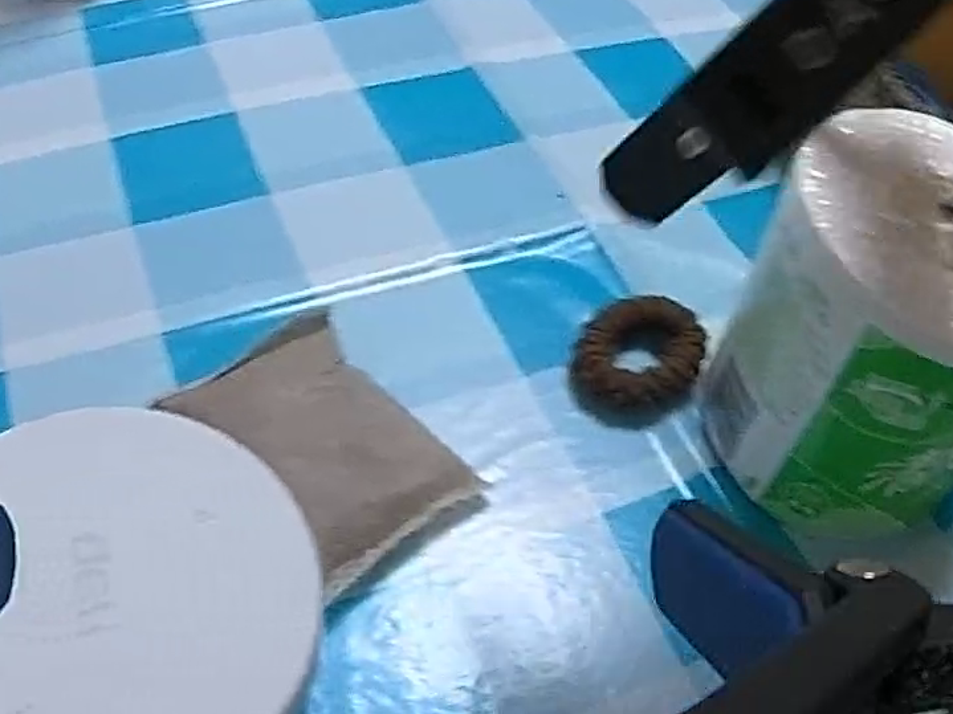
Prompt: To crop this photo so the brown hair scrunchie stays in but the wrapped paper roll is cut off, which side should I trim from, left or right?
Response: right

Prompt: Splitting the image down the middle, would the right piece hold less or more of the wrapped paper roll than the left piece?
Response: more

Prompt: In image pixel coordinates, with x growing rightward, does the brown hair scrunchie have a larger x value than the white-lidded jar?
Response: yes

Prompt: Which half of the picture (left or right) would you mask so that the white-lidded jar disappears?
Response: left

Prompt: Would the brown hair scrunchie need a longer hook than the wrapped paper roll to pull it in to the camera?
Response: yes

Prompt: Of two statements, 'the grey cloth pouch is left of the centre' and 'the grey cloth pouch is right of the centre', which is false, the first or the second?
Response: the second

